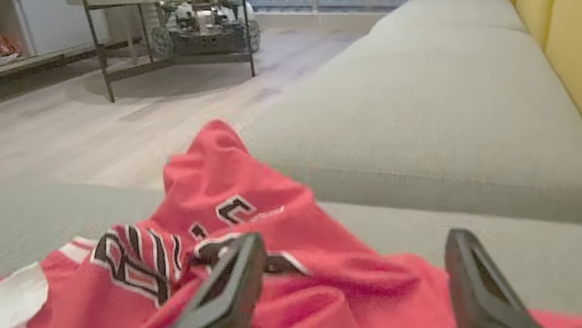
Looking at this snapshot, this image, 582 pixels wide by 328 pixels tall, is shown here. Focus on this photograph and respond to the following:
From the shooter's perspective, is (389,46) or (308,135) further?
(389,46)

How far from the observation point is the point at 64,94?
2.310 meters

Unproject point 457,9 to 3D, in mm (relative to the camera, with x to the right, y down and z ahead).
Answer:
(630, -582, 1678)

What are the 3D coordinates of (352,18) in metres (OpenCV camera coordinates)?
(0.452, -1.046, 3.306)

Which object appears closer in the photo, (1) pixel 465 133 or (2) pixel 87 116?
(1) pixel 465 133

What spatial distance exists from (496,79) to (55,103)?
6.462 feet

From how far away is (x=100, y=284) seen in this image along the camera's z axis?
0.266 m

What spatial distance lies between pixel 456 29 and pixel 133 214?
3.667ft

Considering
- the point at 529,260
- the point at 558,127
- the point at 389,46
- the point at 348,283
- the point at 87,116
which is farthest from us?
the point at 87,116

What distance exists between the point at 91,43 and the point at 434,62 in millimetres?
2220

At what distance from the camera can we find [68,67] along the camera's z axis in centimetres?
281.7

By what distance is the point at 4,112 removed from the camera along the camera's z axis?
2109 millimetres

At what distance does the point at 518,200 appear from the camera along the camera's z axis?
0.498 metres

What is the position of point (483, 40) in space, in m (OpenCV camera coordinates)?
(0.494, -0.316, 1.126)

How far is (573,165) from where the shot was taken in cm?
51.5

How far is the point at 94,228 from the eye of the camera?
1.365 ft

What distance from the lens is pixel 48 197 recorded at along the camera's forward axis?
499 mm

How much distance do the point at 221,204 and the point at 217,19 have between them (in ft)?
8.839

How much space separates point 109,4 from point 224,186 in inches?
73.16

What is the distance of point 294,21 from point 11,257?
131.29 inches

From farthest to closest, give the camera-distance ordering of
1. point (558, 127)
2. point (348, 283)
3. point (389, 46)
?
point (389, 46)
point (558, 127)
point (348, 283)

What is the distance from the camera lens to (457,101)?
683mm
